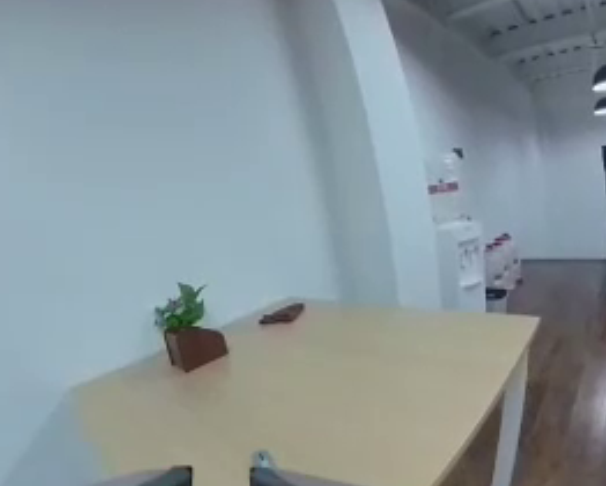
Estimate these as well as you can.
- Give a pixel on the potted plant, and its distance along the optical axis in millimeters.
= column 181, row 329, 887 mm
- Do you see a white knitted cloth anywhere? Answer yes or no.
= no
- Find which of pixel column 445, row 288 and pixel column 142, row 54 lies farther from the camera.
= pixel column 445, row 288
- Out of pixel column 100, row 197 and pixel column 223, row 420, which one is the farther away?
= pixel column 100, row 197
